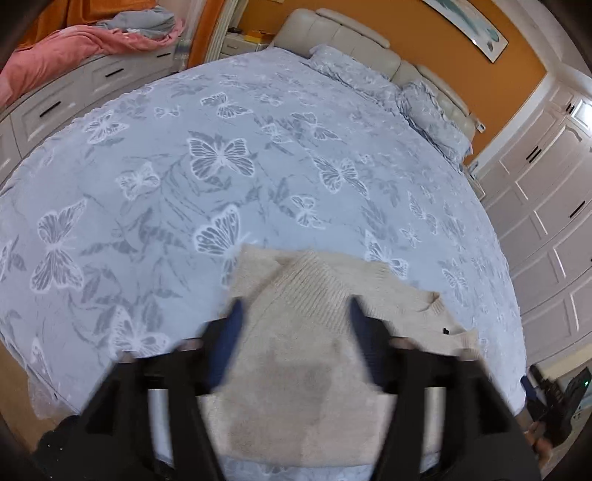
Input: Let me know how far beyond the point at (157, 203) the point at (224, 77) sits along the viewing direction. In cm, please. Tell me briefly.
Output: Estimated 30.2 centimetres.
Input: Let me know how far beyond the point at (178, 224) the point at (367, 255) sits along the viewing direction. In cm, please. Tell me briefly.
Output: Estimated 11.6 centimetres.
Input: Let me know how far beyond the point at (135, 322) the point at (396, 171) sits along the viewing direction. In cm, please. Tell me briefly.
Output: Estimated 47.4 centimetres.
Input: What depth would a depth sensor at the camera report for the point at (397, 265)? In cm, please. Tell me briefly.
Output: 39.9 centimetres or so.
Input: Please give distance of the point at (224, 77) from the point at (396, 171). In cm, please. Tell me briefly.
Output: Roughly 63.8 centimetres.
